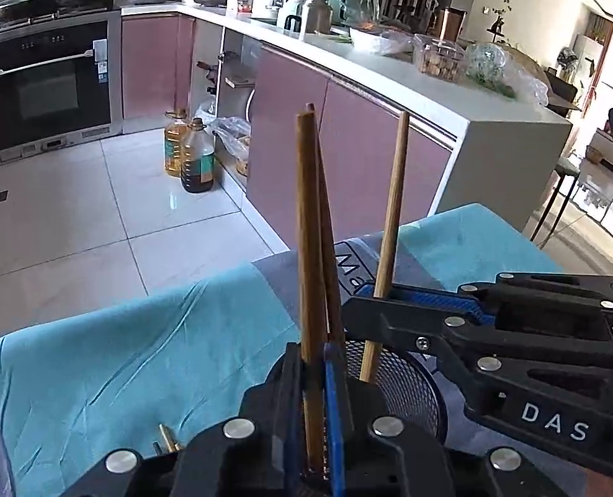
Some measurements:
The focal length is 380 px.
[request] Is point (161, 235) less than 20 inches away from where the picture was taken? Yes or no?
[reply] No
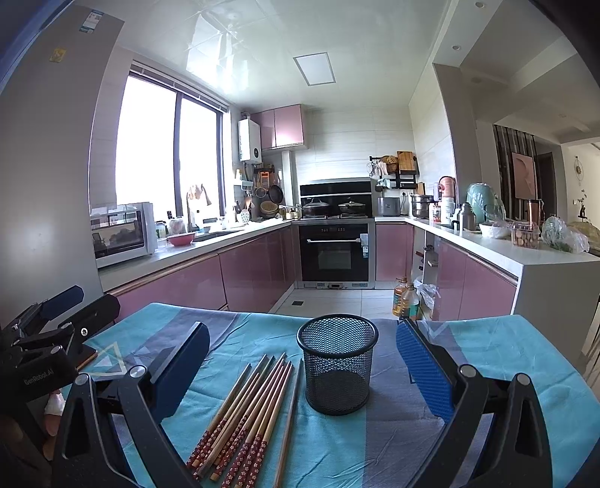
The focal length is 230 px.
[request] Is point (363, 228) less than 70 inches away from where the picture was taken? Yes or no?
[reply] No
